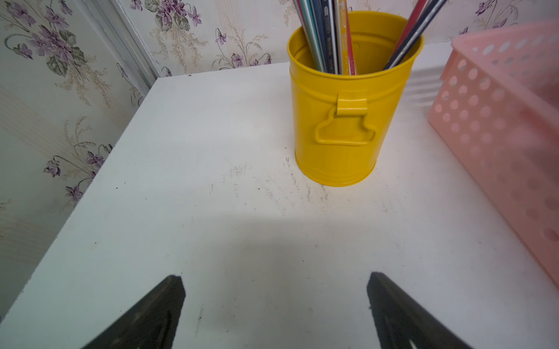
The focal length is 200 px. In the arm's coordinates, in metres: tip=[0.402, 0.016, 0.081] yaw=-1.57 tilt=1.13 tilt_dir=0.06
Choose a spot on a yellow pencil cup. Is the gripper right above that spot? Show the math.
Yellow pencil cup: at (341, 120)
Where the gripper would land: (289, 302)
Offset right in the picture ~ 0.047 m
Offset up in the picture ~ 0.088 m
Picture right, in the arm's axes = (cos(yaw), sin(yaw)) = (cos(-1.57), sin(-1.57)) = (0.001, -1.000)
Picture up, in the arm's axes = (-sin(yaw), cos(yaw)) = (1.000, 0.001)
Move = offset right * picture right + offset up * picture up = 0.047 * (0.001, -1.000) + 0.088 * (1.000, 0.001) = (0.088, -0.047) m
Target = tip + move = (0.402, 0.016) + (0.088, -0.047) = (0.490, -0.031) m
Length of the move = sqrt(0.088**2 + (-0.047)**2) = 0.100 m
Lined up (within 0.02 m)? 0.100 >= 0.02, so no
